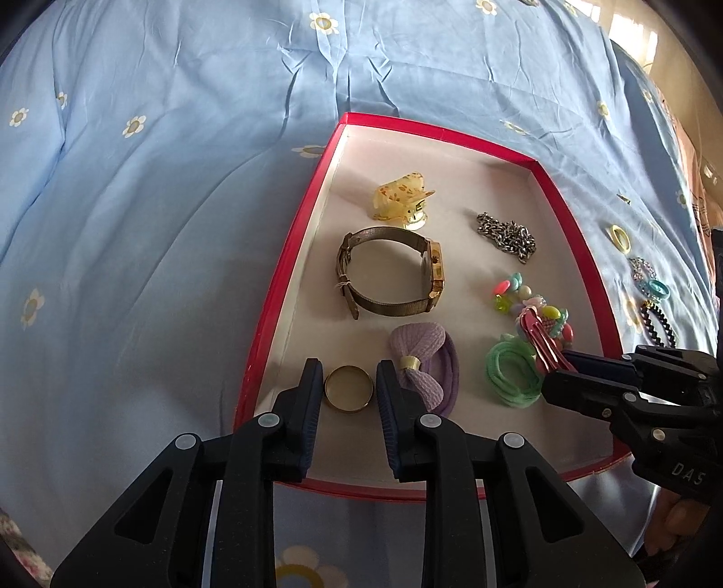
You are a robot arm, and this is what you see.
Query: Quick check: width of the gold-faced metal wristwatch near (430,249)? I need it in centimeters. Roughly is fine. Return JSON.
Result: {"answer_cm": 6}
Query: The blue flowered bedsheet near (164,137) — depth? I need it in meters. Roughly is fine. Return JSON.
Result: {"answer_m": 0.26}
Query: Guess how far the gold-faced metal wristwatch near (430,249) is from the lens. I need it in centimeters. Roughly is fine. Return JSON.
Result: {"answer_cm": 14}
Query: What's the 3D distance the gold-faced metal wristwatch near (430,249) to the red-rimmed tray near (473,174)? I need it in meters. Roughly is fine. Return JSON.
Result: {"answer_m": 0.15}
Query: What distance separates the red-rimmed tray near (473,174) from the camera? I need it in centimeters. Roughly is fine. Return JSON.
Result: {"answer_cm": 23}
